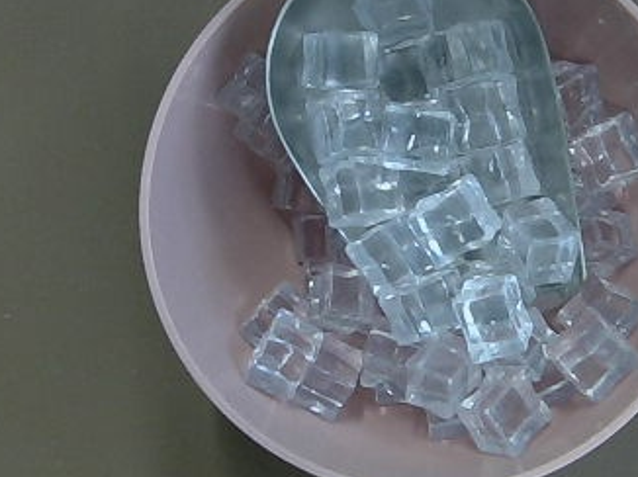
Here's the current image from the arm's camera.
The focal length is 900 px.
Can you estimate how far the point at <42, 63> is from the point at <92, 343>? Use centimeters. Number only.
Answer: 13.3
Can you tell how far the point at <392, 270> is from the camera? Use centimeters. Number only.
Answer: 32.0
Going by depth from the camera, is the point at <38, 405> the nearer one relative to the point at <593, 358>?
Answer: No.
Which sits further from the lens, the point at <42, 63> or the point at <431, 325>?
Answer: point at <42, 63>
